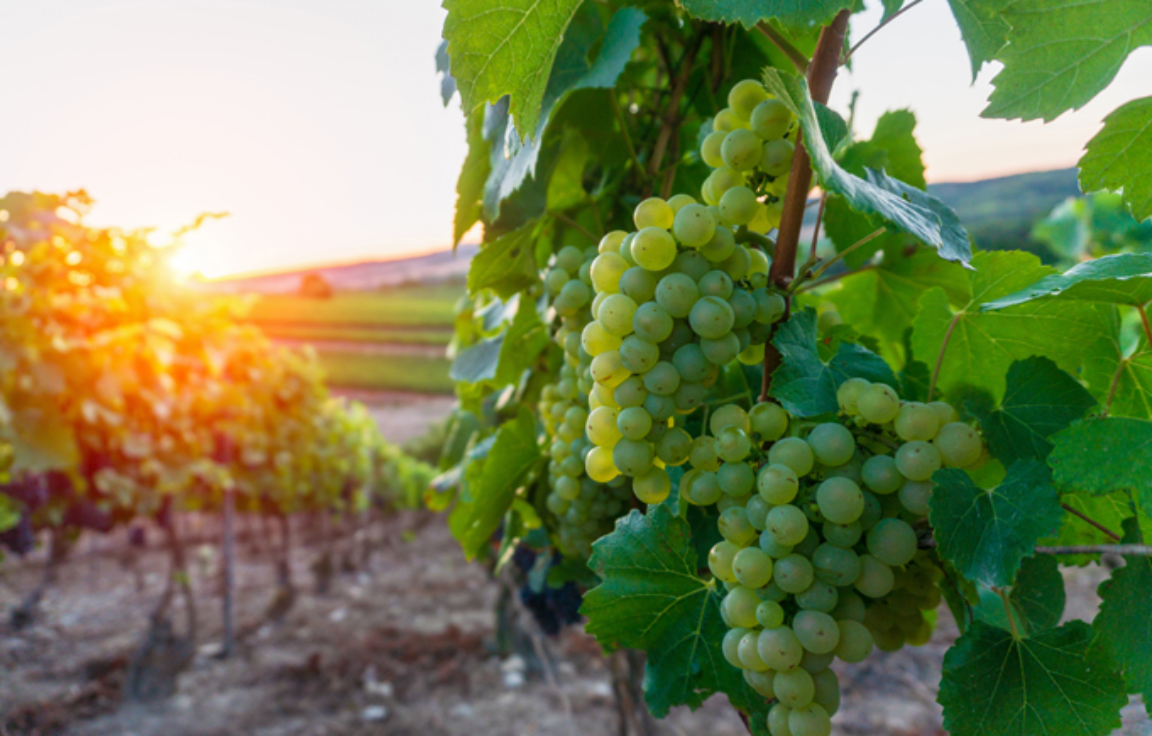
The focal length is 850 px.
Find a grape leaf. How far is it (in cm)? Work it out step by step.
Location: (663, 613)
Edge pixels: (616, 523), (762, 731)
Apparent span = √((762 − 616)² + (731 − 523)²) = 254 px
True span ≈ 8.5 cm
Distance = focal length × true span ÷ apparent span = 850 × 8.5 ÷ 254 = 28.4 cm
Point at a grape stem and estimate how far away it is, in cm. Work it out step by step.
Location: (800, 183)
Edge pixels: (760, 400), (841, 10)
Apparent span = √((841 − 760)² + (400 − 10)²) = 398 px
True span ≈ 12.6 cm
Distance = focal length × true span ÷ apparent span = 850 × 12.6 ÷ 398 = 26.9 cm
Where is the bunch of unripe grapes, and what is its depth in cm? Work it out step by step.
Location: (572, 415)
Edge pixels: (565, 249), (582, 554)
Apparent span = √((582 − 565)² + (554 − 249)²) = 305 px
True span ≈ 13.7 cm
Distance = focal length × true span ÷ apparent span = 850 × 13.7 ÷ 305 = 38.2 cm
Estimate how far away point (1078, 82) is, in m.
0.260
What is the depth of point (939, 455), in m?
0.255
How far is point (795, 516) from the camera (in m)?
0.249
